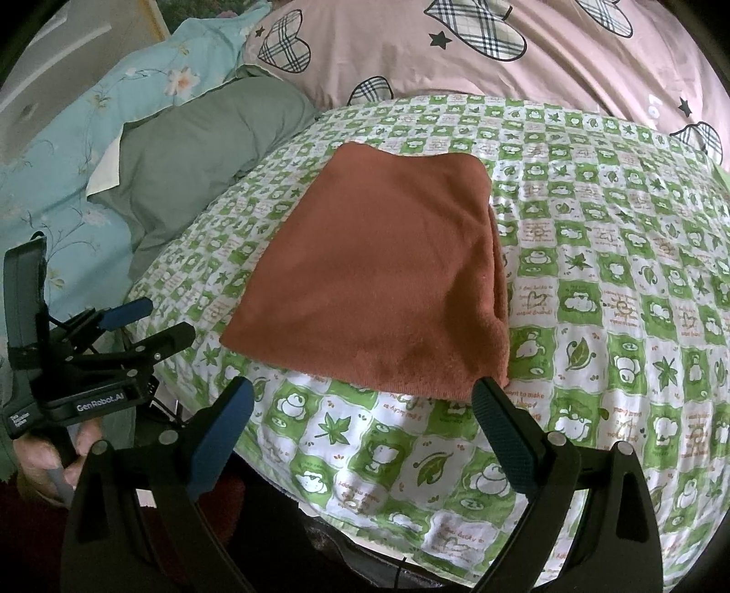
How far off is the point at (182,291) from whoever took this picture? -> 359 millimetres
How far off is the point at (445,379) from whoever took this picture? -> 163 millimetres
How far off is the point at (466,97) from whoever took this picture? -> 436 millimetres
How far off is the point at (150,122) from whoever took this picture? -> 403 millimetres
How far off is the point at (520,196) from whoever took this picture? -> 294 millimetres
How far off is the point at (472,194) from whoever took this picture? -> 243 millimetres
